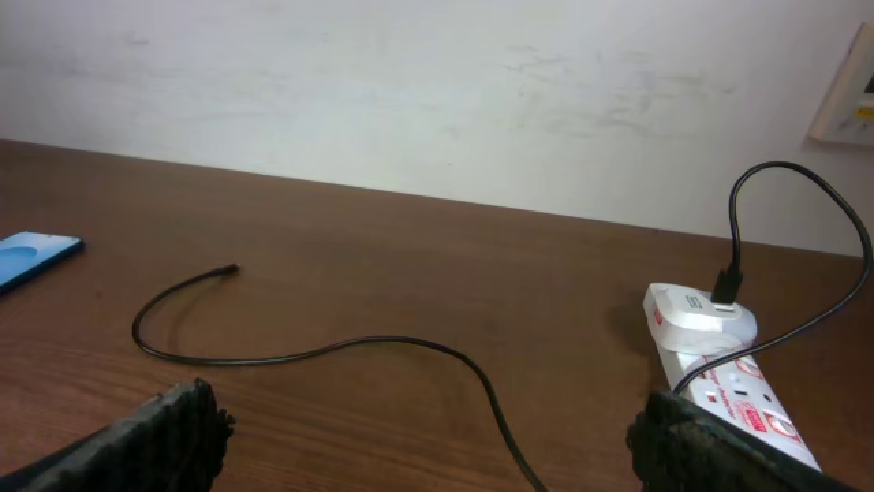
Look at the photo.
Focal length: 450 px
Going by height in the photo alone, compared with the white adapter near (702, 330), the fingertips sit lower.
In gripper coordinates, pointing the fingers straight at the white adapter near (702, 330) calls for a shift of 19.8 centimeters to the right and 12.2 centimeters down.
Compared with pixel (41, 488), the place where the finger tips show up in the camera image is higher.
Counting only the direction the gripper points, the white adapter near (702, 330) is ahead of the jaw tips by 20.0 centimeters.
